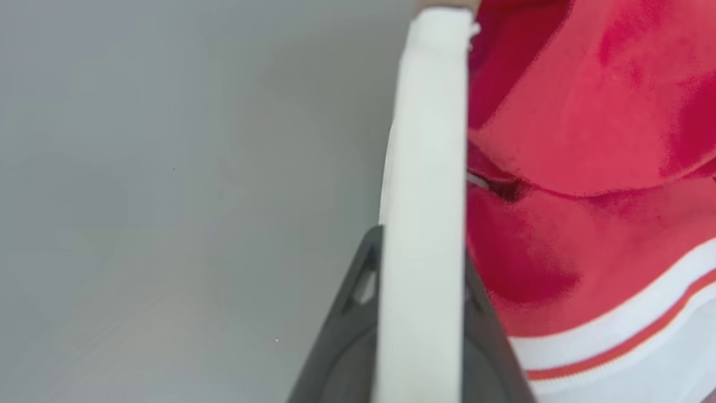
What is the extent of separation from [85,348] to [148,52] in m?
0.114

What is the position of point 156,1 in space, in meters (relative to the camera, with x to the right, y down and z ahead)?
(-0.076, -0.076, 0.194)

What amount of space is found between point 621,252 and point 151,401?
0.176 metres

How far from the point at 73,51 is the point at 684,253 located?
0.692 feet

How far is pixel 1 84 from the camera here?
0.185 meters

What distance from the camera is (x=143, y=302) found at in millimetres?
193

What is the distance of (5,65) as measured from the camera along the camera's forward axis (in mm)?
185

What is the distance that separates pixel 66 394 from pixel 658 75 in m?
0.220

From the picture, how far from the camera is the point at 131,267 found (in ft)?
0.630

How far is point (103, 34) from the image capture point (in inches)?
7.50

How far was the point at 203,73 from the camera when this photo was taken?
0.645 ft

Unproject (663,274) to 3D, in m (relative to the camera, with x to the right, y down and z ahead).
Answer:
(0.074, 0.018, 0.113)

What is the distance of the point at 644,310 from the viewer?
11.1 cm

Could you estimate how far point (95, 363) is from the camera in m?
0.190

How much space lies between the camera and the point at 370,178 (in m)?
0.208

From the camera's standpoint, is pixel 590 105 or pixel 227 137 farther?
pixel 227 137

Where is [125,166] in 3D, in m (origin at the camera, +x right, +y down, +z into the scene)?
(-0.087, -0.013, 0.192)

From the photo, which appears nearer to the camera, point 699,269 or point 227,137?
point 699,269

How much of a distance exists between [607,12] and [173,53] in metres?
0.156

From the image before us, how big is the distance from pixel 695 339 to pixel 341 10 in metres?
0.171

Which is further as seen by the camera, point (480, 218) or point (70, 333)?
point (70, 333)
